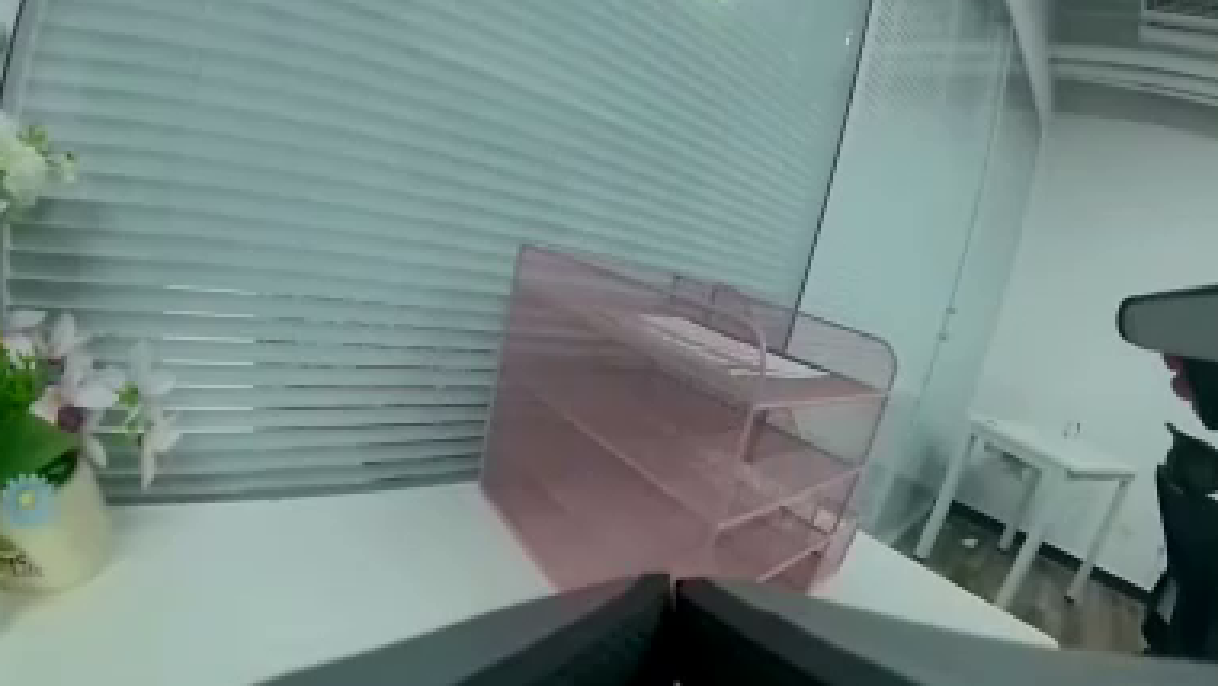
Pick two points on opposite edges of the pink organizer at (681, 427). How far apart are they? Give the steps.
Real size ~ 37.2 cm
Opposite edges: (493, 406), (857, 482)
Size in pixels = sqrt((857 - 493)**2 + (482 - 406)**2) = 372 px
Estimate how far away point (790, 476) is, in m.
0.396
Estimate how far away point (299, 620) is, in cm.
27.2
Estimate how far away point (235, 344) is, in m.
0.342
